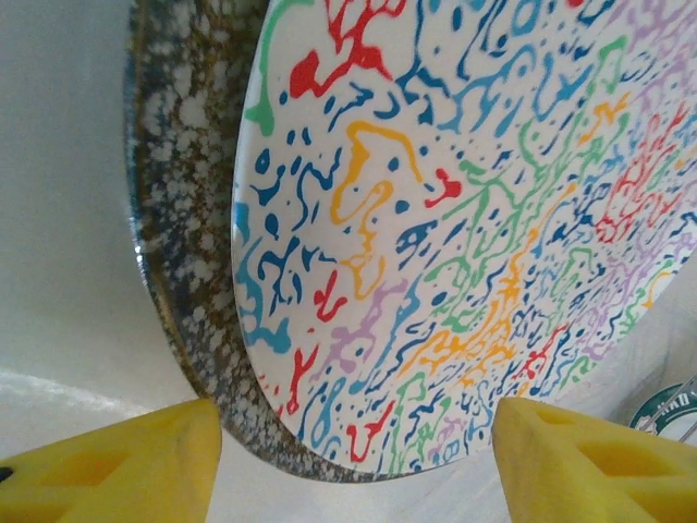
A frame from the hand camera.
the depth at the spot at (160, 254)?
7.3 cm.
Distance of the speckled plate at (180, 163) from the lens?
7.0 cm.
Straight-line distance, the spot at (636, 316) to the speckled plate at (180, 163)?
24.0 cm.
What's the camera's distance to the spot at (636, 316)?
22.3 cm.
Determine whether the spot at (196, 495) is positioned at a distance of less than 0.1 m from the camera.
Yes.
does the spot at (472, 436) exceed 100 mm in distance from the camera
Yes.
